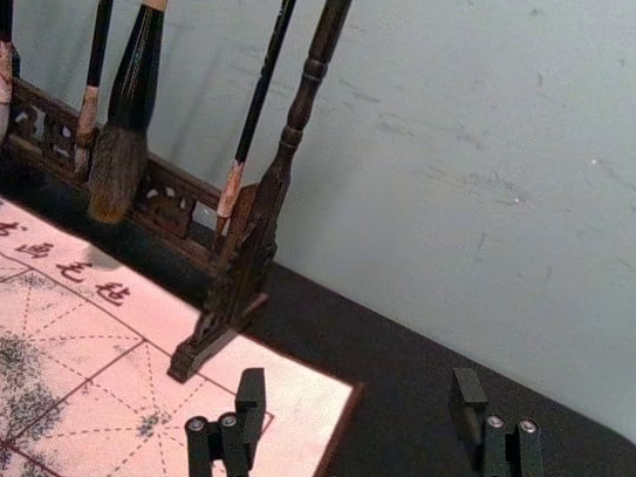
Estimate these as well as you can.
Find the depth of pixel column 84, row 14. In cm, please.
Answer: About 44.7 cm from the camera.
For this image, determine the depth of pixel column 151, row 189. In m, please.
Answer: Its depth is about 0.328 m.
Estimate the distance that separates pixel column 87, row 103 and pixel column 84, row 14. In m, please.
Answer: They're about 0.199 m apart.
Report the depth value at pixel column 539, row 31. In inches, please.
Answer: Looks like 13.0 in.
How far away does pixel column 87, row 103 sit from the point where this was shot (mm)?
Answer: The depth is 310 mm.
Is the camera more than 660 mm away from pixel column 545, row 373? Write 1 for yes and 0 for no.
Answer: 0
